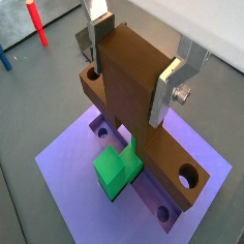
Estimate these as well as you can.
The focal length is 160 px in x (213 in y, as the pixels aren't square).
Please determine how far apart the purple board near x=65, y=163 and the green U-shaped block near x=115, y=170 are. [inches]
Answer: approx. 4.2 in
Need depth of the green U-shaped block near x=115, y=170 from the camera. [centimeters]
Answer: approx. 20.3 cm
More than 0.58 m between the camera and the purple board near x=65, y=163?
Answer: no
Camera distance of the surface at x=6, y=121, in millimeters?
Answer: approx. 373 mm
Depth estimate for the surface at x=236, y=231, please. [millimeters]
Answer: approx. 266 mm
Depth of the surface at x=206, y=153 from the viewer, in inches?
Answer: approx. 10.5 in
